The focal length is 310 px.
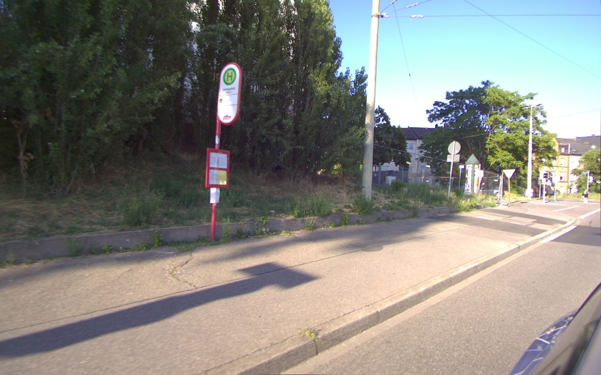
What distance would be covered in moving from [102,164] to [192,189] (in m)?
2.29

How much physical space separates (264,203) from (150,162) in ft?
11.5

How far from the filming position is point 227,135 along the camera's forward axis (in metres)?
10.3

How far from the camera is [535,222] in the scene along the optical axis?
11.6 m

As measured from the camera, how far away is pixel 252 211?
7.70m

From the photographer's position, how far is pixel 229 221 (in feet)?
21.6

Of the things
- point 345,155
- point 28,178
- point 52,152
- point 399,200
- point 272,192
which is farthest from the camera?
point 399,200

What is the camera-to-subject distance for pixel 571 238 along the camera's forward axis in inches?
358

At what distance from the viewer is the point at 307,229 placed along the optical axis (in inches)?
309

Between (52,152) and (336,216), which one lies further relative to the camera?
(336,216)

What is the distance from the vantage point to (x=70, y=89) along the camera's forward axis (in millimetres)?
5889

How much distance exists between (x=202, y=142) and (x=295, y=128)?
10.8ft

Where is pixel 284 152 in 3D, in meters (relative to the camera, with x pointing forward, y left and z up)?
(10.01, 0.40, 0.98)

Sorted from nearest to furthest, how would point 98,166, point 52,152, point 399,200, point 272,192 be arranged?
point 52,152, point 98,166, point 272,192, point 399,200

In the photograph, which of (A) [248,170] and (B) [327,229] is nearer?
(B) [327,229]

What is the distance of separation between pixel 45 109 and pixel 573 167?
8884 centimetres

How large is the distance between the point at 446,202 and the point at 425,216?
2.83 meters

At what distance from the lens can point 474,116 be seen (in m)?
57.5

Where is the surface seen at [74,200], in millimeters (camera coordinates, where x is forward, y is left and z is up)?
(6322, 4528, -318)

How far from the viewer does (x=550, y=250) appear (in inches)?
289

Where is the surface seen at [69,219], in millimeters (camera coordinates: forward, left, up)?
(5710, 4178, -623)

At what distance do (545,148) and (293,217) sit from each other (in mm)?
59668

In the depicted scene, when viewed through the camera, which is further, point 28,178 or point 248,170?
point 248,170
